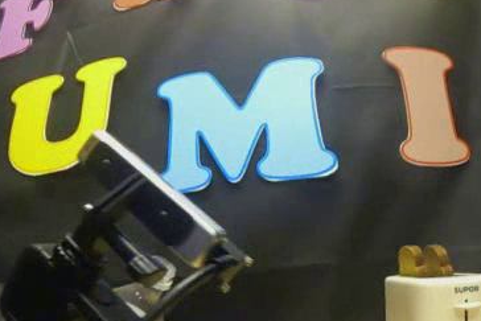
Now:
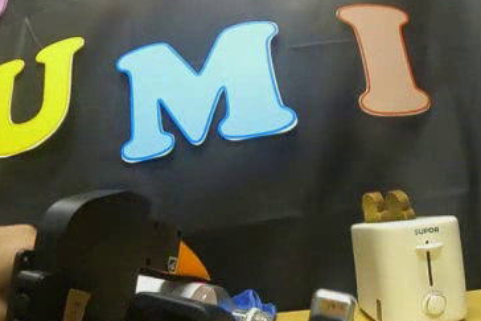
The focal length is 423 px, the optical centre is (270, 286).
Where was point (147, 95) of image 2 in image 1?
[186, 125]
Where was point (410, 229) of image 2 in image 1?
[450, 286]
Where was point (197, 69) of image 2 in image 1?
[239, 103]
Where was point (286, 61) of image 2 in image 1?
[329, 101]
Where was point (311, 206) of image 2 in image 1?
[345, 254]
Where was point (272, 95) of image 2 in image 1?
[314, 137]
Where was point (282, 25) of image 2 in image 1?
[327, 63]
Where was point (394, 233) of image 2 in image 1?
[433, 290]
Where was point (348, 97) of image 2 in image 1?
[389, 143]
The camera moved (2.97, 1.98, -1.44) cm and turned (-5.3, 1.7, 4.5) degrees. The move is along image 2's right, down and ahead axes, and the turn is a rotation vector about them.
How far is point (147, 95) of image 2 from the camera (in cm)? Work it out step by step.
Match in image 1: (186, 125)
Lens distortion: too large to triangulate
Estimated depth ≈ 75.1 cm
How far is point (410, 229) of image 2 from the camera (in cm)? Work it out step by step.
Match in image 1: (450, 286)
Lens distortion: too large to triangulate
Estimated depth ≈ 51.5 cm
